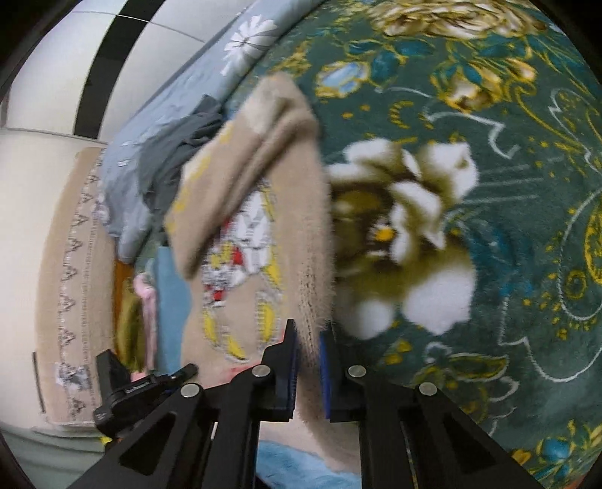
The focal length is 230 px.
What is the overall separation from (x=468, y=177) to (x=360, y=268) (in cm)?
10.1

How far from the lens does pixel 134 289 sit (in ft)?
1.983

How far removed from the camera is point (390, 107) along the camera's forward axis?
0.504 feet

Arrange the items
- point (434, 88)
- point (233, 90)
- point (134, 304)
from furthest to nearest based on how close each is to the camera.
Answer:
point (134, 304), point (233, 90), point (434, 88)

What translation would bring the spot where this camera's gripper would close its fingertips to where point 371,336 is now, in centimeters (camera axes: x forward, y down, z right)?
(2.2, 1.4, 4.5)

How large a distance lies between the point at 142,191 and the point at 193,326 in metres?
0.370

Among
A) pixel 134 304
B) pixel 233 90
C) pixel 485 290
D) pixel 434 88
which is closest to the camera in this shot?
pixel 485 290

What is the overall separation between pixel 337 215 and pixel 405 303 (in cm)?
8.8

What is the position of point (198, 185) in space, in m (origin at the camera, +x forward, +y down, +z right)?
(0.295, -0.114, -0.154)

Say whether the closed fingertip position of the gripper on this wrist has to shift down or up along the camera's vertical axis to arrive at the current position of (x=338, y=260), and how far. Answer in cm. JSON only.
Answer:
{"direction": "up", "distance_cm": 3.9}

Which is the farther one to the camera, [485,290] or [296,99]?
[296,99]

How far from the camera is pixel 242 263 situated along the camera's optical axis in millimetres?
247

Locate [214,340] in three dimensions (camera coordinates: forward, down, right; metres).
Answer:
(0.279, 0.100, -0.120)

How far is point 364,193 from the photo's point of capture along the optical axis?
169 mm

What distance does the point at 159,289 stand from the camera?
0.600 m

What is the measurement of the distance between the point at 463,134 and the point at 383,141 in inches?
2.59

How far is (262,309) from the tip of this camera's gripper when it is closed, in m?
0.094

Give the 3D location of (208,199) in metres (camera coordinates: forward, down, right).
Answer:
(0.277, -0.085, -0.127)

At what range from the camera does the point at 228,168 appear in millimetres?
243

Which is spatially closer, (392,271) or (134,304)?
(392,271)

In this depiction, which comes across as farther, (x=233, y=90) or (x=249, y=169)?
(x=233, y=90)

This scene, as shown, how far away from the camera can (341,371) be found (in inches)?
3.21

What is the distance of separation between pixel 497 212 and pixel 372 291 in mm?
102

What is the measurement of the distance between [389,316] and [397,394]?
8.3 cm

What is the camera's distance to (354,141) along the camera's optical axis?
178 mm

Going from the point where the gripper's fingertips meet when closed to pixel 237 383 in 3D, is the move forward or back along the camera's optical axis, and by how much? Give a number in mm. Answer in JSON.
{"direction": "back", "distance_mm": 57}

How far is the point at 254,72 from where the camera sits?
1.160 feet
